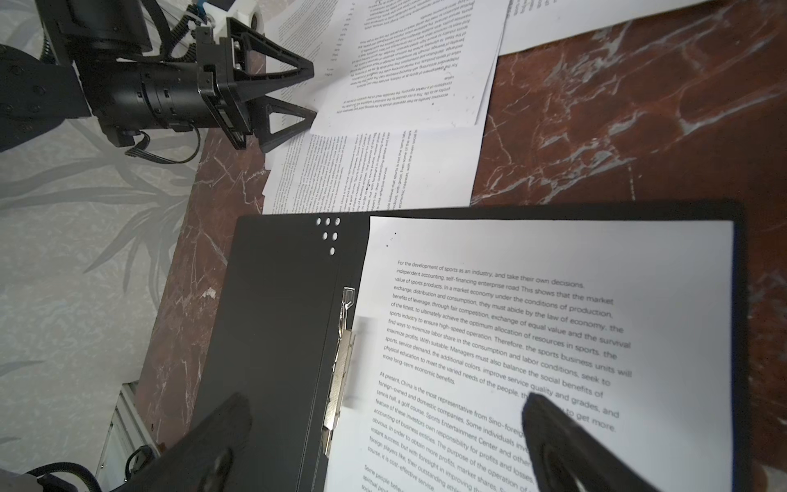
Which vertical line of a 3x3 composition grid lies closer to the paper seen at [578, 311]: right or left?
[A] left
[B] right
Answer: [B] right
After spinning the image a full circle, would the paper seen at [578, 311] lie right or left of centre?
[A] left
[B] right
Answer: [B] right
